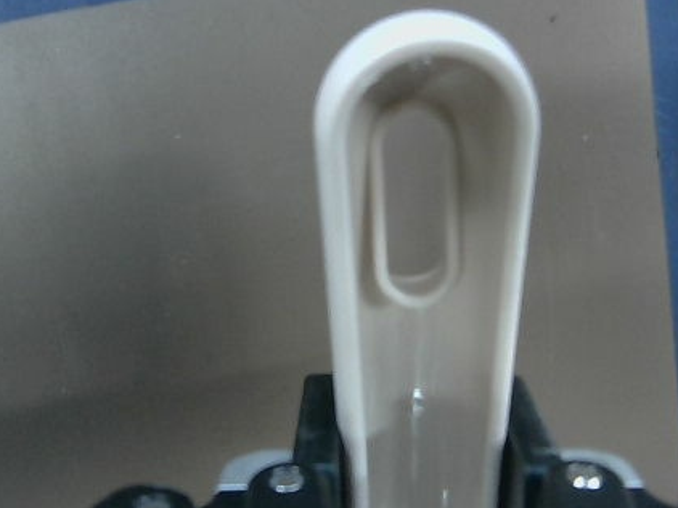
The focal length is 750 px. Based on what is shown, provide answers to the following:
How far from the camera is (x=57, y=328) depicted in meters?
0.213

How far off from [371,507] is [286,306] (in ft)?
0.230

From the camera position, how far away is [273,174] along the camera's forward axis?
0.200m

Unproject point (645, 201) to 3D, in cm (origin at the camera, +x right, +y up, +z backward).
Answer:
(8.3, 1.4, -20.0)

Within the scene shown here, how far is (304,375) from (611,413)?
0.089 meters

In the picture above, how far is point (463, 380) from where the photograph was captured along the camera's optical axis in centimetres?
14.3

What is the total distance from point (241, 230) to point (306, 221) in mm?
18

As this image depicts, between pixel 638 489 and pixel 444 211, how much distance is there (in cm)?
9.0

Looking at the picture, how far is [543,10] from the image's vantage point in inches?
7.39

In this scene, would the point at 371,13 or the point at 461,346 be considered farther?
the point at 371,13

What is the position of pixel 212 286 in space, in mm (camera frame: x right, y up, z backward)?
(-35, -9, -209)

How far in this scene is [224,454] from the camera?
0.731ft

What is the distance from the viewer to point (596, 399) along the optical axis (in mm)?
216

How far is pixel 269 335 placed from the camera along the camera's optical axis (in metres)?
0.213

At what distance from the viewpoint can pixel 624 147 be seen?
19.7 centimetres

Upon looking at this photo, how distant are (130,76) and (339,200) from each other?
0.317 feet

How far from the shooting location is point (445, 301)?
0.463ft

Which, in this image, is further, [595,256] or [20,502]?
[20,502]

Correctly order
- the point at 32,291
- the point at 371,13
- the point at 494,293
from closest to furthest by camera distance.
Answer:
the point at 494,293 → the point at 371,13 → the point at 32,291

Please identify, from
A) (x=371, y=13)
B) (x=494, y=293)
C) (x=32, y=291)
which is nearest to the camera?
(x=494, y=293)

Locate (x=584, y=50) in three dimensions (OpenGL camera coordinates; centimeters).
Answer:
(6.3, 5.2, -19.0)

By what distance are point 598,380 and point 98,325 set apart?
0.466 feet
